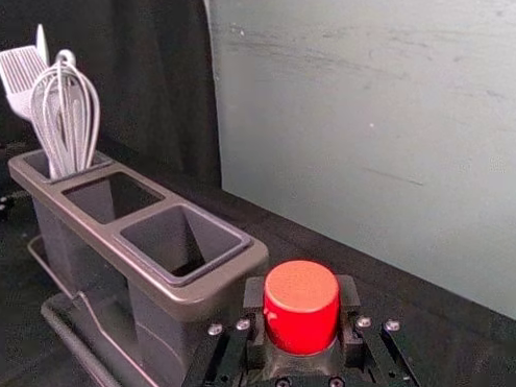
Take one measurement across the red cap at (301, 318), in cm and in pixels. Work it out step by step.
True span ~ 3.2 cm
Edge pixels: (301, 260), (301, 356)
Apparent span = 356 - 260 = 96 px
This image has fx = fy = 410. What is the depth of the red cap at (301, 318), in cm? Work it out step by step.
Distance = focal length * true span / apparent span = 410 * 3.2 / 96 = 13.7 cm
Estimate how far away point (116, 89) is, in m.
0.919
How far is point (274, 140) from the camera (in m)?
0.931
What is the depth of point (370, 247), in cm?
84.8
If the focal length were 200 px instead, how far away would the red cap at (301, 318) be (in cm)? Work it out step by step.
Distance = focal length * true span / apparent span = 200 * 3.2 / 96 = 6.7 cm
